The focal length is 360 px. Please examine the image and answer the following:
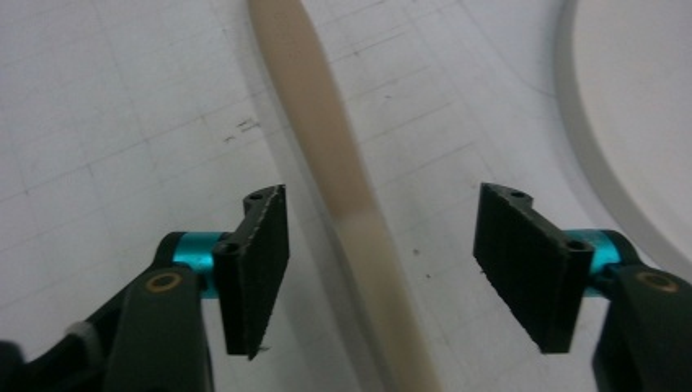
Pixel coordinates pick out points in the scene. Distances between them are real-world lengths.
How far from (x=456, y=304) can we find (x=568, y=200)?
62 millimetres

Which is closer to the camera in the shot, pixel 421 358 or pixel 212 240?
pixel 212 240

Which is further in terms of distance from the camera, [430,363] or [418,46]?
[418,46]

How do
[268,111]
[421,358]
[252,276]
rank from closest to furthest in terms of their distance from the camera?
[252,276] < [421,358] < [268,111]

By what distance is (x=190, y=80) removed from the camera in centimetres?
15.1

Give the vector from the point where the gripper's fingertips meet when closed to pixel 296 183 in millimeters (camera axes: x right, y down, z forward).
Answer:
(-28, -11, 27)

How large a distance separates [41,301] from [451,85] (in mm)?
179

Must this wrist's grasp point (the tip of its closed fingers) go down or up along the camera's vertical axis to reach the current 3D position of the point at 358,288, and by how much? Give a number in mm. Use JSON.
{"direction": "down", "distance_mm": 27}

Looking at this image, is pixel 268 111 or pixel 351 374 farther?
pixel 268 111

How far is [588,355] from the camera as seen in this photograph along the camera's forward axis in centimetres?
12.5

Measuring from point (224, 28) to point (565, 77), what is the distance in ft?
0.49

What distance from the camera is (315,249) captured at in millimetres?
133

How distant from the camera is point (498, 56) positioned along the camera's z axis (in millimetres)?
156

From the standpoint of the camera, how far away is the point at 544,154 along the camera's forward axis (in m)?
0.14

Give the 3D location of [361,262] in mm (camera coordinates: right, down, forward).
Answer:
(6, 24, 127)

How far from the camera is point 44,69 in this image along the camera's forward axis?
5.94 inches

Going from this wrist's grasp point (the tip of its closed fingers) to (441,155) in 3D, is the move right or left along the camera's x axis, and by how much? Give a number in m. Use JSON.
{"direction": "right", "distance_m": 0.030}

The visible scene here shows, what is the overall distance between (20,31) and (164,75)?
0.224 ft

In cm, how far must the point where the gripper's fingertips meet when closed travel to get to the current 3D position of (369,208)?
1.6

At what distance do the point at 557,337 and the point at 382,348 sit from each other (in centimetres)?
6.6

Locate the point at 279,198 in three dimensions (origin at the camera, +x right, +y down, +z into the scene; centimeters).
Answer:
(-1.8, 0.1, 9.6)

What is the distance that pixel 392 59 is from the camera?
0.508 feet

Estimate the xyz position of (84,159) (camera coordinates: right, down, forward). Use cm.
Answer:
(-10.5, -1.4, 14.1)

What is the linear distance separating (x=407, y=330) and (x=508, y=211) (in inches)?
2.42

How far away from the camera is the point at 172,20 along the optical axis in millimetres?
158

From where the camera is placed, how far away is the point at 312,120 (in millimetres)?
132

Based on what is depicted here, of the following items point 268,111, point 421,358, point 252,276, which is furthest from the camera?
point 268,111
